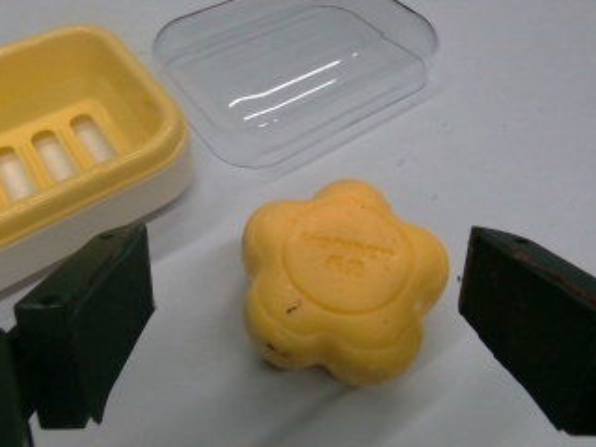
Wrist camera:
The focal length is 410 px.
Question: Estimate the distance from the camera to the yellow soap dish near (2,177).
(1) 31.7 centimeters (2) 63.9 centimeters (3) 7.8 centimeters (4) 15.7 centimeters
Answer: (4) 15.7 centimeters

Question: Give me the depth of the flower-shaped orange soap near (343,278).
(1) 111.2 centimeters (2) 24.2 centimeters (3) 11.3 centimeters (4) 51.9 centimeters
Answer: (3) 11.3 centimeters

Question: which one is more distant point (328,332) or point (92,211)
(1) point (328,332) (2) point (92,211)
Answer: (2) point (92,211)

